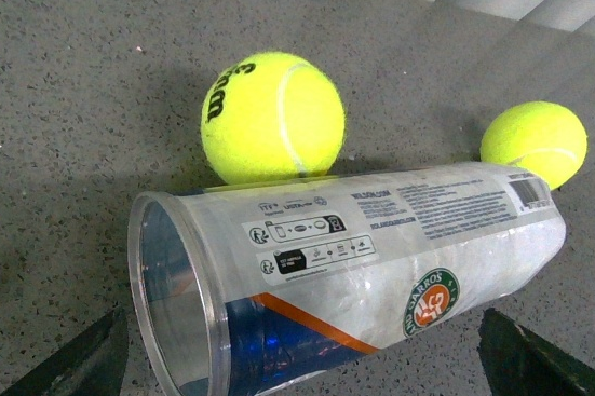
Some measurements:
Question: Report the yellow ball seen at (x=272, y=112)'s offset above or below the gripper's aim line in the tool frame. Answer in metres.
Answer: 0.024 up

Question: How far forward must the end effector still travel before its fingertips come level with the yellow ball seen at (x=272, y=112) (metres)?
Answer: 0.104

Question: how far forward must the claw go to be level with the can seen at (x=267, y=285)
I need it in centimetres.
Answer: 2.4

